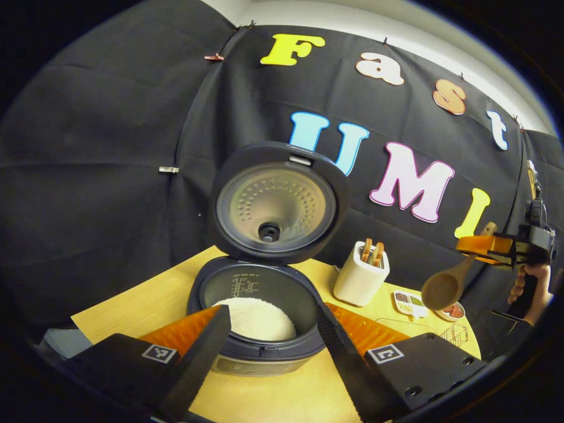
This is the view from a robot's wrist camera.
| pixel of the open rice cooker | 256,318 |
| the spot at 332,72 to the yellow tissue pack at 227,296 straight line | yellow tissue pack not visible |
